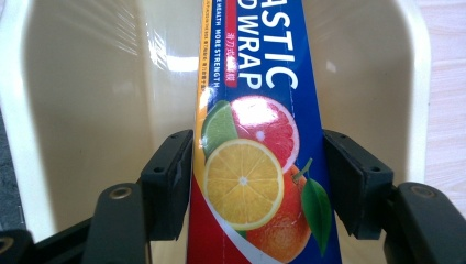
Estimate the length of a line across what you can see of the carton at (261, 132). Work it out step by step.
Actual size ≈ 5.0 cm
Opposite edges: (195, 132), (321, 132)
Apparent size = 321 - 195 = 126 px
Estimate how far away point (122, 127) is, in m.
0.17
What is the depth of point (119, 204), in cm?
6.2
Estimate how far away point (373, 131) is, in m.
0.12
